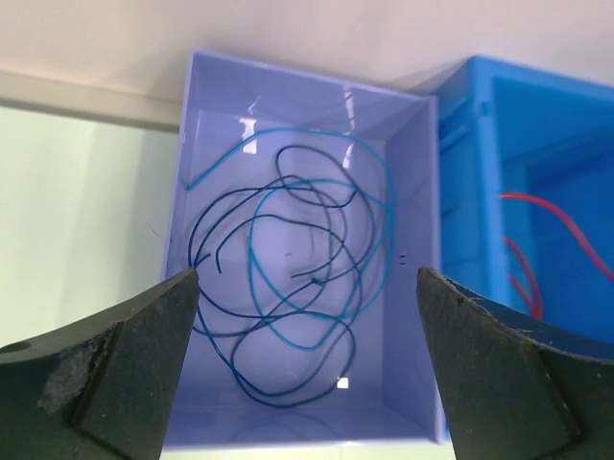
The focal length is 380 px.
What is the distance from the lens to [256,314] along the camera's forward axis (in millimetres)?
271

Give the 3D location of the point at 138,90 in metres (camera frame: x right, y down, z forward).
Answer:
(-0.131, -0.109, 0.284)

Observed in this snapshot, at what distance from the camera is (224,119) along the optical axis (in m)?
0.291

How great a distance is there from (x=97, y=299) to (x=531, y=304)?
35.0 cm

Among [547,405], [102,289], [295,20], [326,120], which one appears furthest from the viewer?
[326,120]

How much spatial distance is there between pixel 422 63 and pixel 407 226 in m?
0.110

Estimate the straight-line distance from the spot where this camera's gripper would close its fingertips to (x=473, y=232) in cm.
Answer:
12.1

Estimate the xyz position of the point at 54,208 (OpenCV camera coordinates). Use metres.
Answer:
(-0.175, -0.017, 0.254)

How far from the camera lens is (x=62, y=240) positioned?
0.252 metres

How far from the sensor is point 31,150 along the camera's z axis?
257 mm

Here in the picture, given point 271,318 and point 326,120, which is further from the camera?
point 326,120

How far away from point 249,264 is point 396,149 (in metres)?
0.147

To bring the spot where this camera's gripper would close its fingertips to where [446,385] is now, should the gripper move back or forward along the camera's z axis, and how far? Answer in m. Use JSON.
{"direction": "back", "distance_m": 0.030}

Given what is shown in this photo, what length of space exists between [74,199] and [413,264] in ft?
0.788

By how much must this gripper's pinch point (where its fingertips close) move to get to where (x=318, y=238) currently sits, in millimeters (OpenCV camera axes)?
(8, -14, 144)

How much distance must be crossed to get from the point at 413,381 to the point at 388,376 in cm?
3.7

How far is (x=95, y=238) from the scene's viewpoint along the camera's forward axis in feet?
0.843

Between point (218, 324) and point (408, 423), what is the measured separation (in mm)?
143

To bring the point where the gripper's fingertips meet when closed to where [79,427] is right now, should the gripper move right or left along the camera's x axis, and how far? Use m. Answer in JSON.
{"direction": "left", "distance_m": 0.044}

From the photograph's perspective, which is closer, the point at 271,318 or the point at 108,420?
the point at 108,420

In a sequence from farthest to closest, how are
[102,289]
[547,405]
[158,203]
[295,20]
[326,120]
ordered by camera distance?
1. [326,120]
2. [158,203]
3. [102,289]
4. [295,20]
5. [547,405]

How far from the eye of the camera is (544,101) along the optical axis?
0.826 feet

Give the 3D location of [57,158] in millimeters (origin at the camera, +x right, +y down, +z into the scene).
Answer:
(-178, -52, 260)

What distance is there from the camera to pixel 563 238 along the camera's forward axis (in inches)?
12.29

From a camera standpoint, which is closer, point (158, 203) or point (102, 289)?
point (102, 289)

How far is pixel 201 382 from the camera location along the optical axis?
0.255 metres

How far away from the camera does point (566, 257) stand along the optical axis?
308 millimetres
